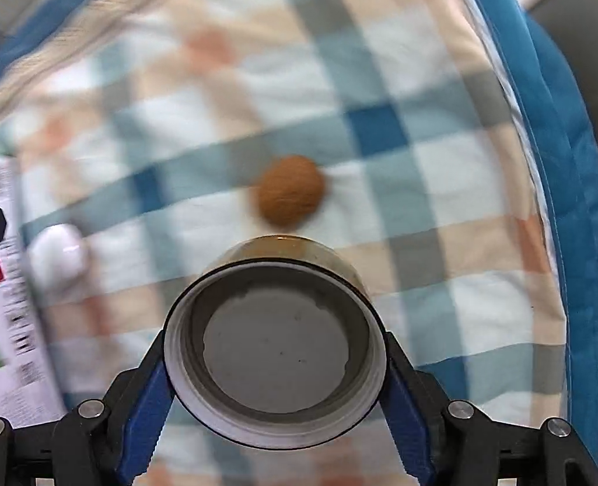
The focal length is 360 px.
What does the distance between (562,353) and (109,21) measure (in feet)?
1.18

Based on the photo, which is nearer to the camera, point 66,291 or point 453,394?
point 453,394

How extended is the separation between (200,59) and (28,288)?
0.23 metres

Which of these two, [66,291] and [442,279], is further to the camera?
[66,291]

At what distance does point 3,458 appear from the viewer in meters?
0.04

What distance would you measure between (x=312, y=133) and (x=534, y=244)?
130 millimetres

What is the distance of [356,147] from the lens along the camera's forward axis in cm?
18.0

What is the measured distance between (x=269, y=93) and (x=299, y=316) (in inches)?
5.35

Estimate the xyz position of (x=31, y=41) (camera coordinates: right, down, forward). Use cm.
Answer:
(-23.3, -18.1, 21.3)

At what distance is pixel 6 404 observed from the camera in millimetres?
178

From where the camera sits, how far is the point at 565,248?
148mm

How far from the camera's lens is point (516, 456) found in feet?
0.20

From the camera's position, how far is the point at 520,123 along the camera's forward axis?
0.474ft

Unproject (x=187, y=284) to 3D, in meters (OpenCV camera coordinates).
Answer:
(-0.066, 0.025, 0.207)

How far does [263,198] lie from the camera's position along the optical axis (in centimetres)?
18.1

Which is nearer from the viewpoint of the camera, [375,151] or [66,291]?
[375,151]

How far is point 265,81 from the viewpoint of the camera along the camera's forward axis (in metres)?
0.18

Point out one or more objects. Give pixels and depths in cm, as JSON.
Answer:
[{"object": "walnut", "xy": [291, 199], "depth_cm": 17.7}]
